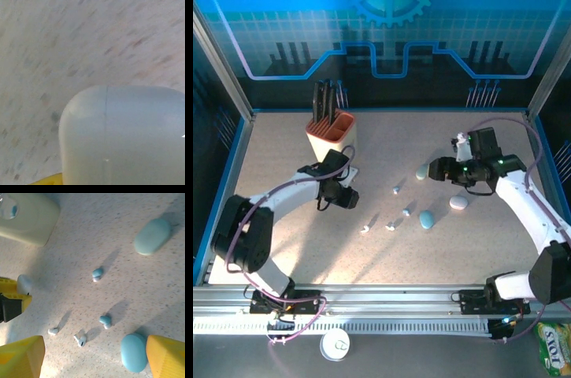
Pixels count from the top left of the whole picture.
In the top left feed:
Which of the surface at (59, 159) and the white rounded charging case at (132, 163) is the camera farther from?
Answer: The surface at (59, 159) is the farther one.
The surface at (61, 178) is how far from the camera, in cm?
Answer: Close to 8.2 cm.
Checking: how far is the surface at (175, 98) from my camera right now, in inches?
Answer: The depth is 2.6 in.
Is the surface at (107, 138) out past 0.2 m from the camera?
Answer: No.
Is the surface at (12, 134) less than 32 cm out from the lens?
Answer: Yes.
